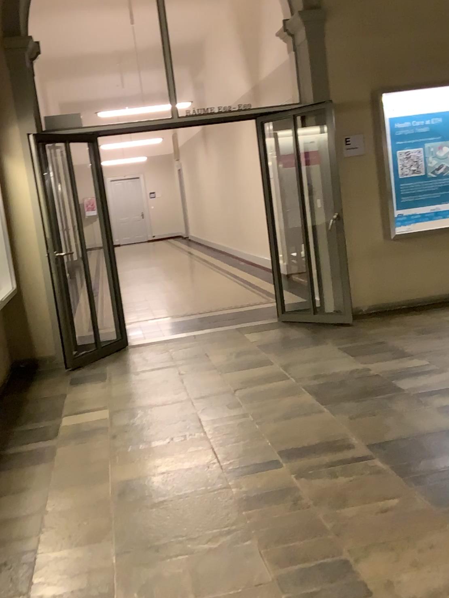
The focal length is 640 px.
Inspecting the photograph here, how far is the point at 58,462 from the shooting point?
3.69 meters

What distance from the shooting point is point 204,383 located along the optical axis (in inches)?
190

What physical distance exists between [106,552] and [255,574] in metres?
0.65

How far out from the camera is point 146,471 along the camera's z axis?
3448 millimetres

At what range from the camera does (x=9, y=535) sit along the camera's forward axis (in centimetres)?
294

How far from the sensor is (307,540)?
2.63 metres

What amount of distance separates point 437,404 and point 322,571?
1763mm

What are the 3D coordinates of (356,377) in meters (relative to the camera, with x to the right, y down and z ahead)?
(0.92, 0.55, 4.58)

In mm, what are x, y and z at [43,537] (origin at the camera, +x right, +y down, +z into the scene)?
(-803, 1059, 2885)

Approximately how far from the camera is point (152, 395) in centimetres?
469

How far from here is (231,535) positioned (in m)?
2.74

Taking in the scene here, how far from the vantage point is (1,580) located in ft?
8.53

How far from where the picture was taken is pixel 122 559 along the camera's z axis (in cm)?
265

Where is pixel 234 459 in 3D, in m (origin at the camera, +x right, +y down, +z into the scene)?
(0.05, 0.85, 3.47)
